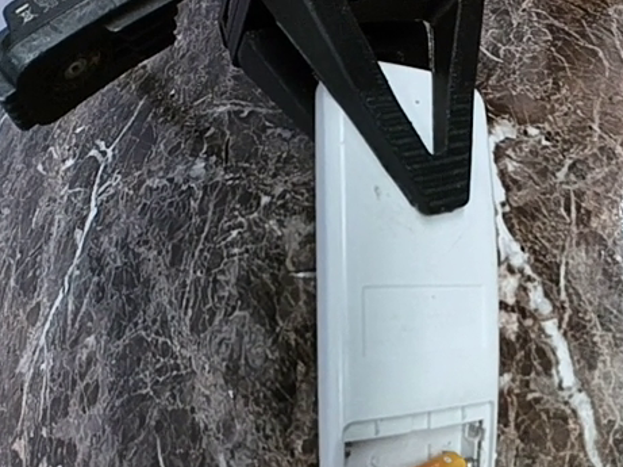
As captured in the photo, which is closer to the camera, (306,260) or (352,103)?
(352,103)

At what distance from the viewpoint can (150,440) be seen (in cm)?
18.7

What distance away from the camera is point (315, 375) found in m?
0.169

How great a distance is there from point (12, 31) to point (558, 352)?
0.183 metres

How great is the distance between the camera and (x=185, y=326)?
20.3cm

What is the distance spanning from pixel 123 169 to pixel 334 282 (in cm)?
20.7

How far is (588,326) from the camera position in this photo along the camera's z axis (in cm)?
13.5

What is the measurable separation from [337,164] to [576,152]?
0.107 m

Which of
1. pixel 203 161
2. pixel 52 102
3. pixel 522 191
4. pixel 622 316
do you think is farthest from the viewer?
pixel 203 161

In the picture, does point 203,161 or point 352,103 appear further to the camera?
point 203,161

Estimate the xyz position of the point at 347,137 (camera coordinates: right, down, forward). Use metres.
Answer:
(0.009, -0.025, 0.119)

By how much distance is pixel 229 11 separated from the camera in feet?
0.492

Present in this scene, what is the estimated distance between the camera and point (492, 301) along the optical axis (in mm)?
124

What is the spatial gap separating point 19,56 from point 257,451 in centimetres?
15.5

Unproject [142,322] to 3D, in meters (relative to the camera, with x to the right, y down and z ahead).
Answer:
(-0.083, 0.043, 0.216)

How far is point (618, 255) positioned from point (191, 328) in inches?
7.01

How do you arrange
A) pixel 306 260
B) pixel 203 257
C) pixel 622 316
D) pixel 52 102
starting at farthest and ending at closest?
pixel 203 257, pixel 306 260, pixel 622 316, pixel 52 102

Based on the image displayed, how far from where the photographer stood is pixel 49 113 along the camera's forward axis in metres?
0.113

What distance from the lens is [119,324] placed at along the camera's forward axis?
223 millimetres

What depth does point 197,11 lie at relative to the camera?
1.051ft

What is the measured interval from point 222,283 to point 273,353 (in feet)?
0.141

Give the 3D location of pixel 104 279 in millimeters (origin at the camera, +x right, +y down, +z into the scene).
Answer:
(-115, 24, 240)

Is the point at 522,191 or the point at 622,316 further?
the point at 522,191
